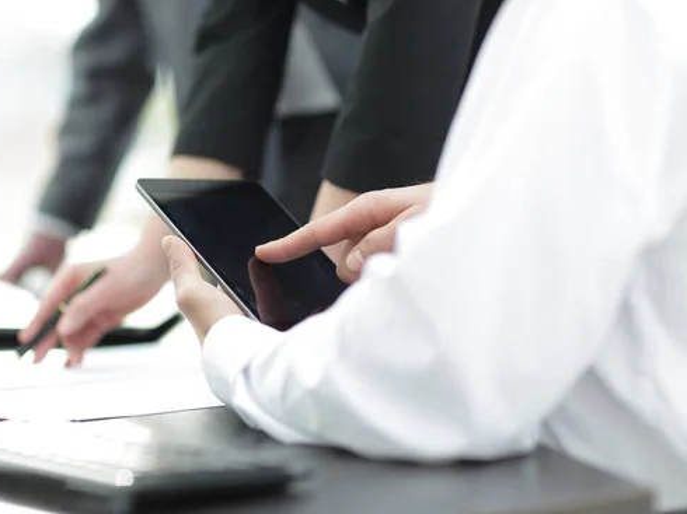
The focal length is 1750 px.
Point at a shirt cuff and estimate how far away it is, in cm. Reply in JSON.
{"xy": [233, 352], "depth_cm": 126.7}
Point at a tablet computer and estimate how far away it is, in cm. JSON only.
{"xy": [236, 242], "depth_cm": 148.9}
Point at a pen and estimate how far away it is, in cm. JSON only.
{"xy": [56, 315], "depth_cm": 187.2}
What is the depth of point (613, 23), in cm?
113.5
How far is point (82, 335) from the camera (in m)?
1.846
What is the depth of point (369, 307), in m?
1.142
